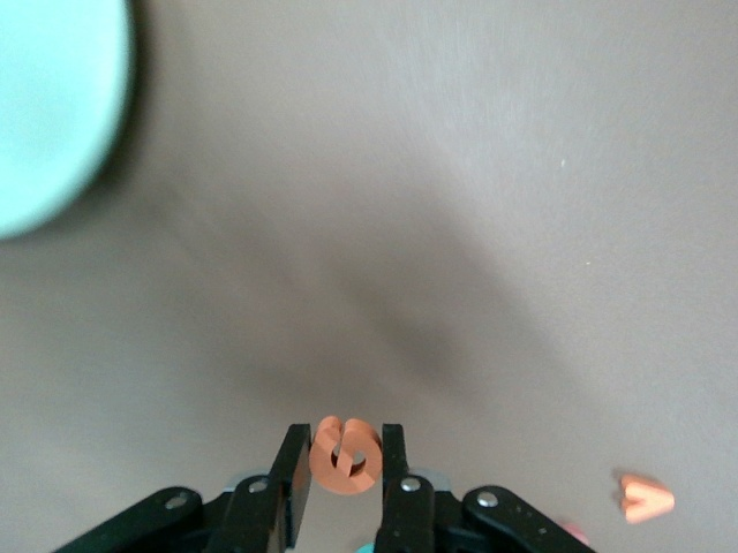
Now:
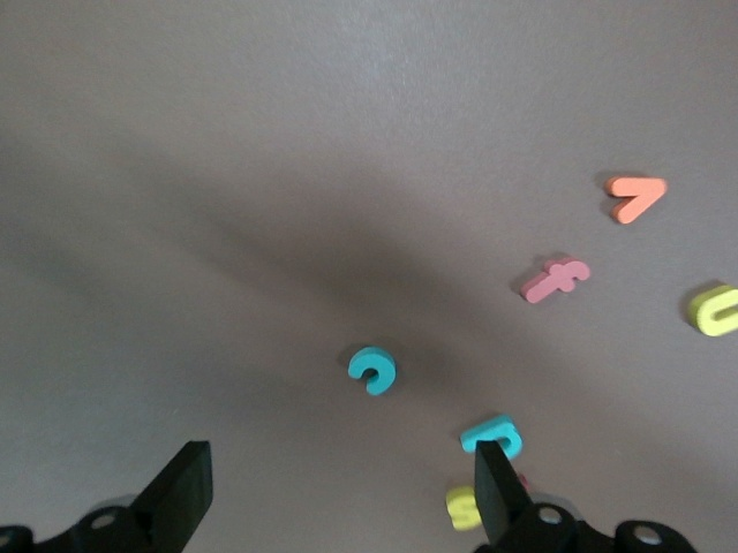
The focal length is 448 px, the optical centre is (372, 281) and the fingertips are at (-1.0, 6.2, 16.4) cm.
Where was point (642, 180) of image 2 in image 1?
[654, 490]
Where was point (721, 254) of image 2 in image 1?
out of view
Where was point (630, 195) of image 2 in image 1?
[640, 498]
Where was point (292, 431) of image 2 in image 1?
out of view
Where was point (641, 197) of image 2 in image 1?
[649, 505]
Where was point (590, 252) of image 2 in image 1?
[597, 530]
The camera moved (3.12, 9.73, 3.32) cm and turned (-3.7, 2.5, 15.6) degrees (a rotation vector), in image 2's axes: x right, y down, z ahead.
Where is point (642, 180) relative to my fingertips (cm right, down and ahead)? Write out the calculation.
In image 1: (654, 490)
Lens distortion: small
Without the rotation = (654, 490) rotated by (3.7, -2.5, -15.6) degrees = (661, 375)
Disparity in y = 375 - 180 = 195 px
Pixels from centre = 375 - 281 = 94 px
Depth = (focal length * move down - pixels from centre * move ahead) / disparity = (448 * 9.73 - 94 * 3.32) / 195 = (4359.04 - 312.08) / 195 = 4046.96 / 195 = 20.8 cm
Right of the camera ≈ 12.7 cm
Down from the camera ≈ -4.8 cm
From the fingertips = (right, down, depth) - fingertips = (12.7, -4.8, 20.8) - (-1.0, 6.2, 16.4) = (13.7, -11.0, 4.4) cm
Between the fingers? no
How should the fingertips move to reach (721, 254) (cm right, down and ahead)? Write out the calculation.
In image 1: out of view, so can't triangulate
Estimated depth ≈ 22.2 cm
Right of the camera ≈ 17.5 cm
Down from the camera ≈ -1.4 cm
From the fingertips = (right, down, depth) - fingertips = (17.5, -1.4, 22.2) - (-1.0, 6.2, 16.4) = (18.5, -7.6, 5.8) cm
Between the fingers? no
